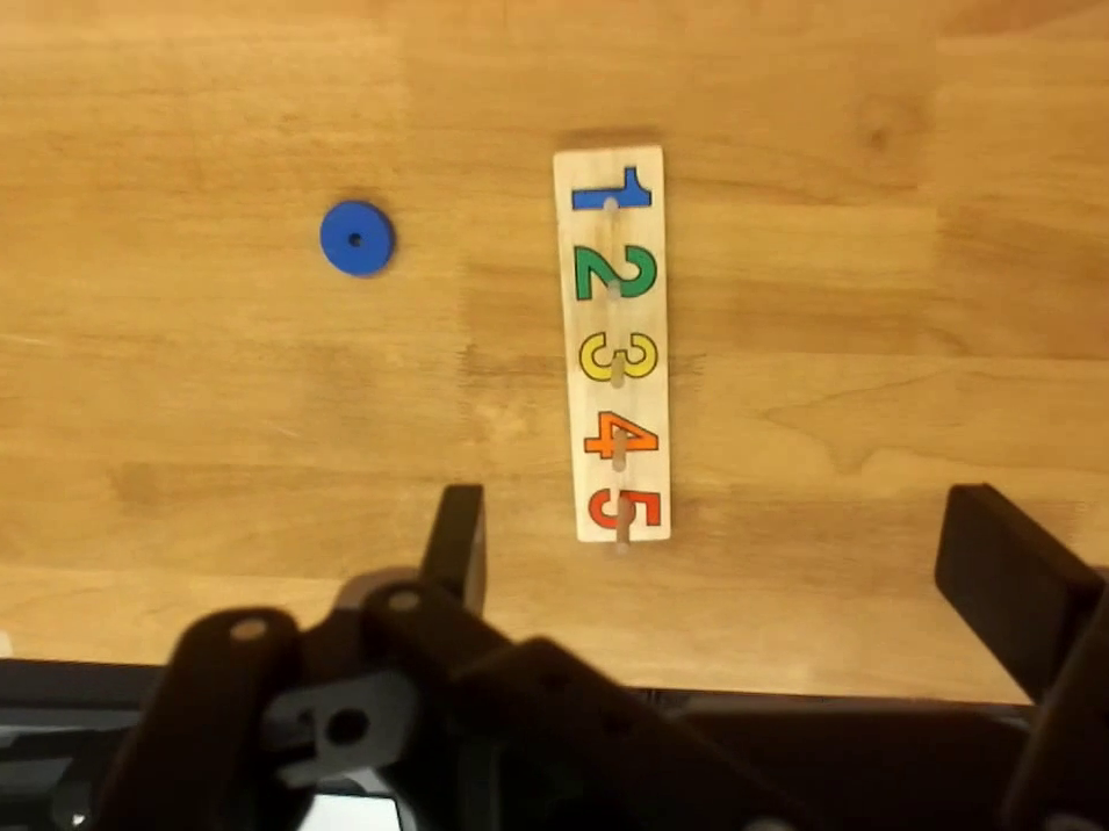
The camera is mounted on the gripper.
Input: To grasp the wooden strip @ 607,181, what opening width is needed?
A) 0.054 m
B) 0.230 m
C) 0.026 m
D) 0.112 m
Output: A
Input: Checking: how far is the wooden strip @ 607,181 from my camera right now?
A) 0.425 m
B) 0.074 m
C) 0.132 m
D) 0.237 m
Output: A
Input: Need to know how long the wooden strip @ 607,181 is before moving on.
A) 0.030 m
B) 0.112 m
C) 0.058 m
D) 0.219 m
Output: D
